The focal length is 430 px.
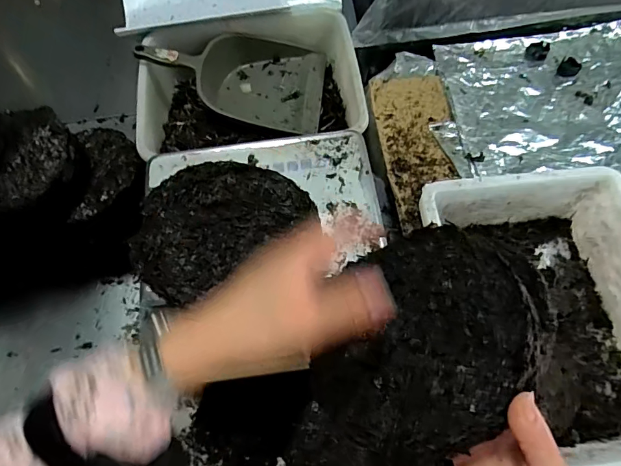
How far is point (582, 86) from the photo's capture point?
81.2 cm

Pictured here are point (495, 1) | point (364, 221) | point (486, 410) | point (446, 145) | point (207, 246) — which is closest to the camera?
point (486, 410)

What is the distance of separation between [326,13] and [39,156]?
1.916 feet

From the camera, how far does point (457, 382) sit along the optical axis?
315 mm

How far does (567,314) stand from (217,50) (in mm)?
756

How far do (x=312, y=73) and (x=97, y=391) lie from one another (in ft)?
2.432

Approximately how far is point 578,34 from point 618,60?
0.318ft

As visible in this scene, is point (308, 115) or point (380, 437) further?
point (308, 115)

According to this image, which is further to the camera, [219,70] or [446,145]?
[219,70]

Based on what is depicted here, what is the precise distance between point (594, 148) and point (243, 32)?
2.272 ft

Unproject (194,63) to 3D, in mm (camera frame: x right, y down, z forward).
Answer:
(-215, -315, 789)

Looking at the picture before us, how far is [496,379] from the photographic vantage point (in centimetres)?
30.5

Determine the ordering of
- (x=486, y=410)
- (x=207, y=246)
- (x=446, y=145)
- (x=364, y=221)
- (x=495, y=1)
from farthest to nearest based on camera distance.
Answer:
(x=495, y=1)
(x=446, y=145)
(x=364, y=221)
(x=207, y=246)
(x=486, y=410)

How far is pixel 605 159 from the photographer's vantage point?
73.1 cm

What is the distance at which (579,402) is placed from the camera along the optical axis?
526mm

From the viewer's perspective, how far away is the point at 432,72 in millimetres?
839

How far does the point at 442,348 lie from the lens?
0.338m

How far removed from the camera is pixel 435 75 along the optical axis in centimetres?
83.0

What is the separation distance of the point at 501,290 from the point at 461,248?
0.055 metres

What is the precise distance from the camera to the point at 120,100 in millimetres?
1082

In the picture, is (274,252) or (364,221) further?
(364,221)

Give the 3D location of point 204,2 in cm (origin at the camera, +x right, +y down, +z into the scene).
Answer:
(-22.6, -49.1, 90.9)

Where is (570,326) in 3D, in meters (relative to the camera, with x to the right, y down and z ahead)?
(0.363, 0.131, 0.595)
